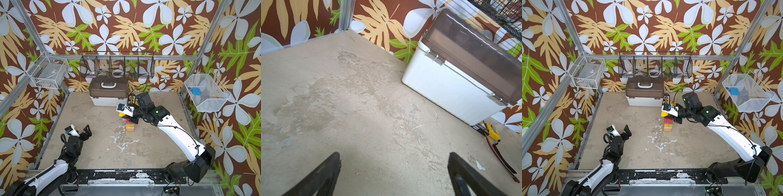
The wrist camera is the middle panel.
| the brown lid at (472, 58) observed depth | 28.2 cm |
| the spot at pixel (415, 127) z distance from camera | 28.1 cm |
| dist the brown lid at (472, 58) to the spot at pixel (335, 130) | 35.5 cm |
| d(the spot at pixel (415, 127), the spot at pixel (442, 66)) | 17.5 cm |
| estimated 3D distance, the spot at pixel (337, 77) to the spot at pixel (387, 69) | 18.4 cm |
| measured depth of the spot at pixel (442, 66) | 30.4 cm |
